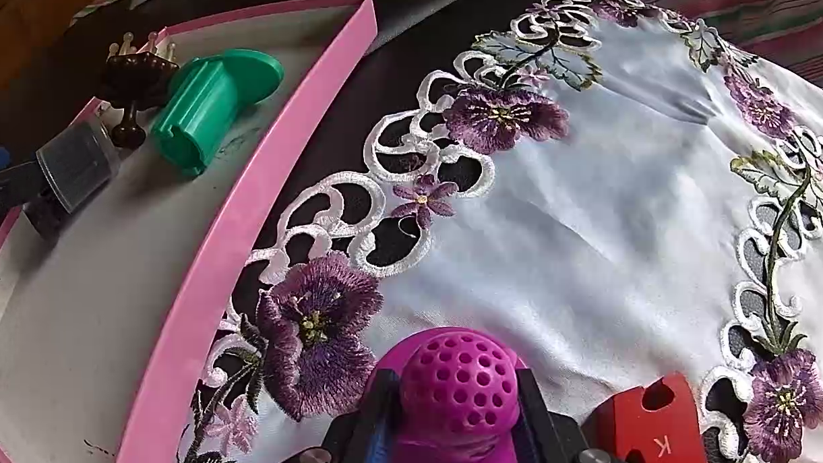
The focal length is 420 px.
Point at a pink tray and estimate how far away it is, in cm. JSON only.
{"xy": [247, 230], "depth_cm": 14.6}
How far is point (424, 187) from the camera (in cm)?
17.3
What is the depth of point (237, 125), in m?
0.195
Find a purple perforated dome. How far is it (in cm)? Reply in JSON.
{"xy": [456, 416], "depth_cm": 9.4}
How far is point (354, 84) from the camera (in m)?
0.213
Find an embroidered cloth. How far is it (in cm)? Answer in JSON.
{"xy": [631, 203], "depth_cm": 17.4}
